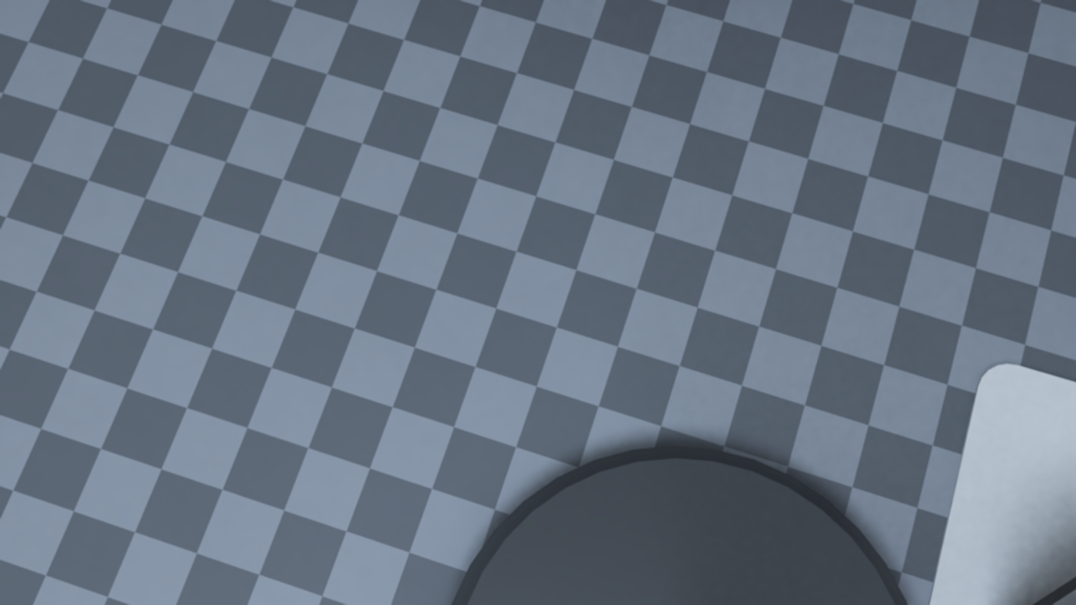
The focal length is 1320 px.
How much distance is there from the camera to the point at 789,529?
41.3cm

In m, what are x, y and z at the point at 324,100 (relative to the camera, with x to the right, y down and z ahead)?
(-0.077, -0.073, 0.481)

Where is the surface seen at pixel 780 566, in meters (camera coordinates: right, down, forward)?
(0.075, 0.082, 0.409)

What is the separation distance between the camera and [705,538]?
0.412 metres

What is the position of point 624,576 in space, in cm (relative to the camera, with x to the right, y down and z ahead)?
(2.7, 8.5, 40.9)

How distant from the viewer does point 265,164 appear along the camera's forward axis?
0.473 meters

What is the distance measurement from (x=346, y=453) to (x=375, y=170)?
0.102 meters

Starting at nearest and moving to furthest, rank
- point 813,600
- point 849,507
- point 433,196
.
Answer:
point 813,600, point 849,507, point 433,196

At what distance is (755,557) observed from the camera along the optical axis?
1.346 ft

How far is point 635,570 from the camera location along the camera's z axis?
1.343ft

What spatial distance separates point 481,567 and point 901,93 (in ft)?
0.749

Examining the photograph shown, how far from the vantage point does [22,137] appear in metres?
0.477

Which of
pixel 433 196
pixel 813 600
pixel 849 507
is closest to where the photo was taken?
pixel 813 600

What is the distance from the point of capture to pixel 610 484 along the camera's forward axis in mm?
417

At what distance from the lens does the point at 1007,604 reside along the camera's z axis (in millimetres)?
423

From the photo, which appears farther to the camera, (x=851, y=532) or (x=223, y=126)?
(x=223, y=126)

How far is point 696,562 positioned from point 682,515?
0.049 feet

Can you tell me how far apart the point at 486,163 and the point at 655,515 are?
0.141 metres

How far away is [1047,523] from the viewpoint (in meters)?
0.431

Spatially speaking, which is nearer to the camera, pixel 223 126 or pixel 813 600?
pixel 813 600

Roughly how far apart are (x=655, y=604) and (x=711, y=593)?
0.018 meters
